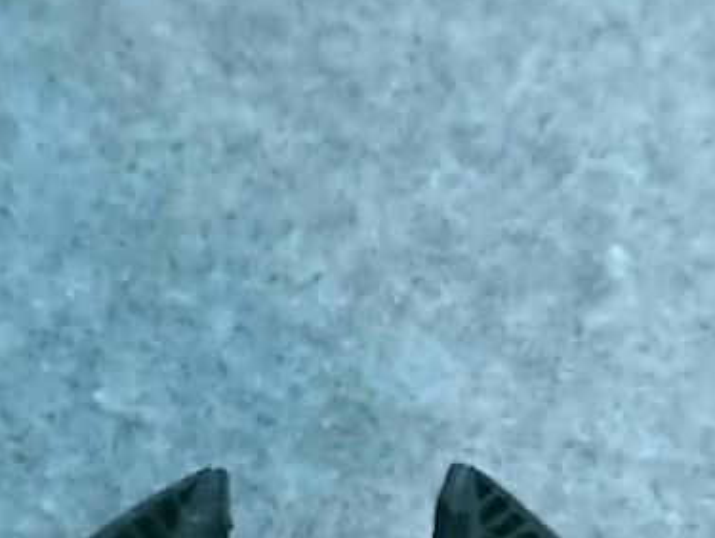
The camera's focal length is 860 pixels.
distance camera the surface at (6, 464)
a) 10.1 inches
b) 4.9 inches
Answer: b) 4.9 inches
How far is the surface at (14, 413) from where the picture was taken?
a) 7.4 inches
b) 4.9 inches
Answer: b) 4.9 inches
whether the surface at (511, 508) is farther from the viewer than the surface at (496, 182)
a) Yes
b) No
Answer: b) No
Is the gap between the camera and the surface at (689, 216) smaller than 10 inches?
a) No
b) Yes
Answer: b) Yes
